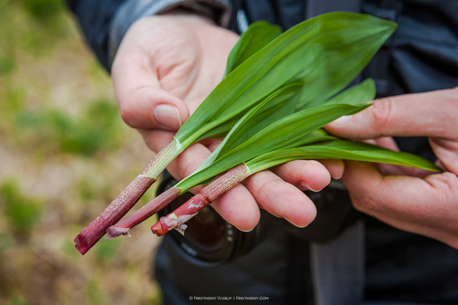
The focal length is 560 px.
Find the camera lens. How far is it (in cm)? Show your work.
Position in the image: (206, 233)
Edges: (157, 192), (240, 255)
Span in the image = √((240 - 157)² + (255 - 192)²) = 104 px
True span ≈ 7.9 cm
Depth = focal length · true span / span in the image = 560 · 7.9 / 104 = 42.5 cm
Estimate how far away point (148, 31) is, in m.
0.470
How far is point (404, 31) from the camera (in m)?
0.447
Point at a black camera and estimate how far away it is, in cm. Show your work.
Position in the image: (236, 242)
Edges: (164, 237), (358, 213)
Span in the image = √((358 - 164)² + (237 - 213)²) = 195 px
True span ≈ 15.1 cm
Depth = focal length · true span / span in the image = 560 · 15.1 / 195 = 43.4 cm
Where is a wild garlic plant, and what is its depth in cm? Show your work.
Position in the image: (260, 78)
Edges: (77, 236), (372, 16)
Span in the image = √((372 - 77)² + (236 - 16)²) = 368 px
True span ≈ 27.2 cm
Depth = focal length · true span / span in the image = 560 · 27.2 / 368 = 41.4 cm
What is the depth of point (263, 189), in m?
0.353
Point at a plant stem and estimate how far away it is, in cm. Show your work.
Position in the image: (126, 197)
Edges: (77, 249), (179, 142)
Span in the image = √((179 - 77)² + (249 - 142)²) = 148 px
True span ≈ 9.3 cm
Depth = focal length · true span / span in the image = 560 · 9.3 / 148 = 35.2 cm
